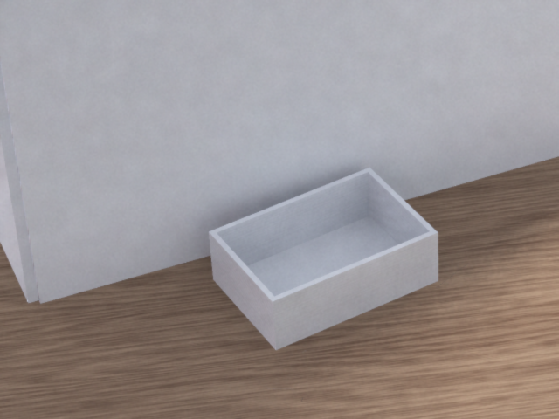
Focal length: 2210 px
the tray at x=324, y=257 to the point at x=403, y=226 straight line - 5 centimetres.
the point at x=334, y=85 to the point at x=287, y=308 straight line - 14 centimetres.
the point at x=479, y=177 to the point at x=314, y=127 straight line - 13 centimetres.
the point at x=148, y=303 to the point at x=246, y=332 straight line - 7 centimetres.
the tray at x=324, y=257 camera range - 136 centimetres.
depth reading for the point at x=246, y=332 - 131 centimetres.
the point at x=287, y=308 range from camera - 128 centimetres.
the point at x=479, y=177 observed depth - 142 centimetres.
